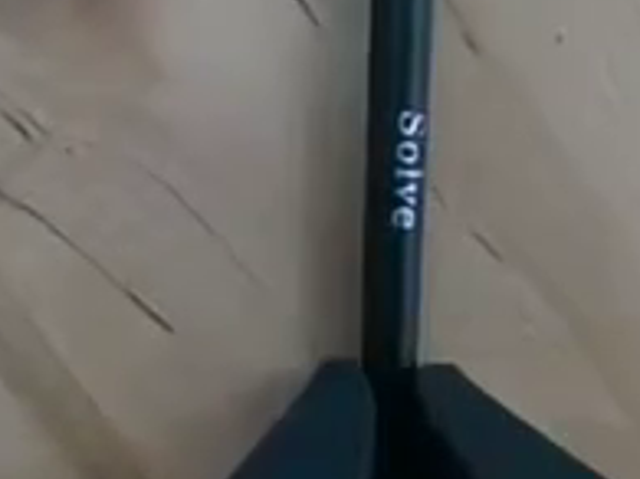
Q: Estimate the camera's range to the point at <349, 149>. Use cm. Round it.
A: about 9 cm
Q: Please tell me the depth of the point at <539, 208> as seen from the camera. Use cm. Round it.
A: about 9 cm
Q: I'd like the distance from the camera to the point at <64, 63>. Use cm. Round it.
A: about 8 cm
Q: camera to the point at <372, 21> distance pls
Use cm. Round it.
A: about 9 cm
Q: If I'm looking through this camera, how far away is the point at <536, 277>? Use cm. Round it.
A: about 9 cm
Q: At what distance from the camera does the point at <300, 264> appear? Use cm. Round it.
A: about 9 cm
